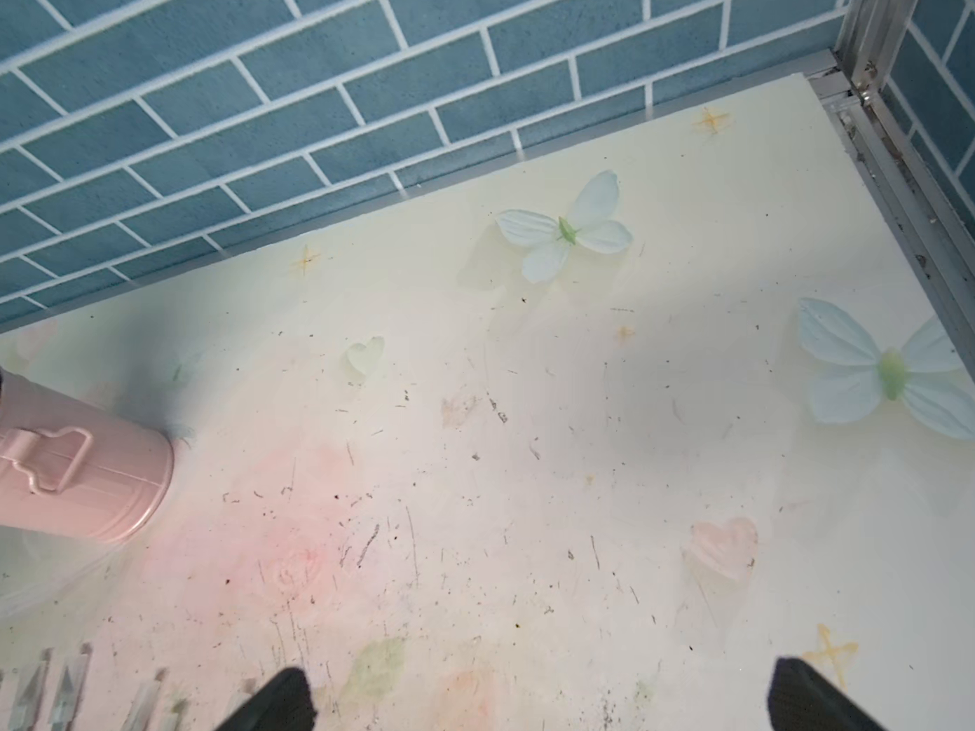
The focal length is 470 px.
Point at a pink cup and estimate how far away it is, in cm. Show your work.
Location: (67, 469)
Opposite edges: (30, 529), (53, 390)
Span in the image = √((53 - 30)² + (529 - 390)²) = 141 px
Physical span ≈ 9.1 cm
Distance from the camera = focal length · physical span / span in the image = 470 · 9.1 / 141 = 30.3 cm
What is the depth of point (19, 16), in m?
0.330
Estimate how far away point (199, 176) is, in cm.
44.2
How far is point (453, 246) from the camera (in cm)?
41.6
